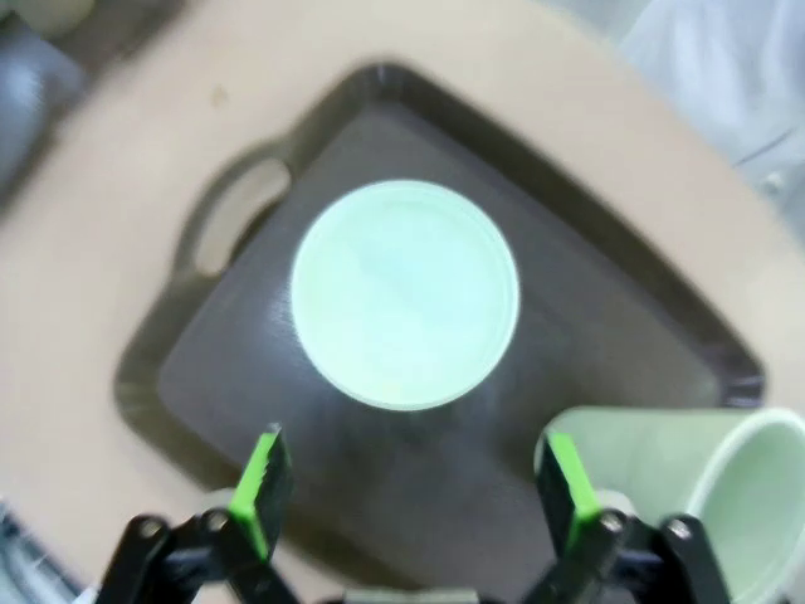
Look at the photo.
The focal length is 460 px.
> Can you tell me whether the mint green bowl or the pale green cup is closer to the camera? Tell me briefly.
I'd say the pale green cup.
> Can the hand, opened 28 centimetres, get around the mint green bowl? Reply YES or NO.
YES
